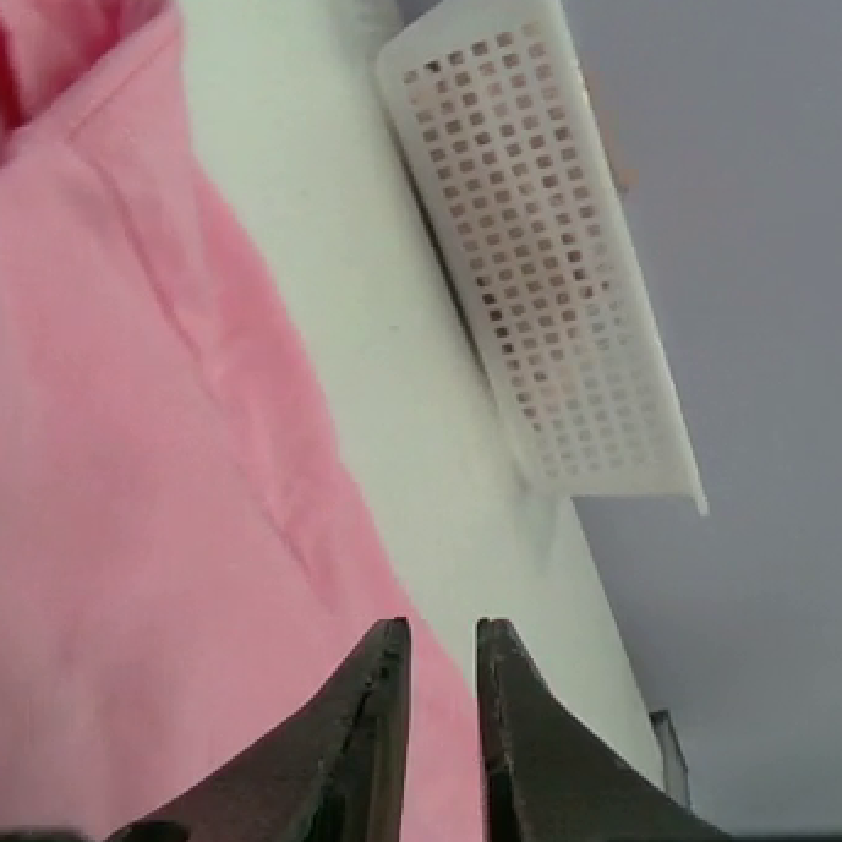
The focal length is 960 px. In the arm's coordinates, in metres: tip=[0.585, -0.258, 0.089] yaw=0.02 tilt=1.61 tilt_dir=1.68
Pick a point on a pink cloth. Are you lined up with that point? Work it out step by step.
Pink cloth: at (67, 537)
Where the gripper would land if lowered straight down: (86, 725)
Error right in the image ≈ -0.019 m
Error up in the image ≈ 0.027 m
Image right, in the arm's axes = (cos(yaw), sin(yaw)) = (cos(0.02), sin(0.02)) = (1.000, 0.020)
Image up, in the arm's axes = (-sin(yaw), cos(yaw)) = (-0.020, 1.000)
Move = error right × image right + error up × image up = -0.019 × (1.000, 0.020) + 0.027 × (-0.020, 1.000) = (-0.020, 0.027) m
New position = tip + move = (0.585, -0.258) + (-0.020, 0.027) = (0.565, -0.231) m
Distance to move = √((-0.020)² + 0.027²) = 0.034 m
Lined up (within 0.02 m)? 0.034 ≥ 0.02, so no
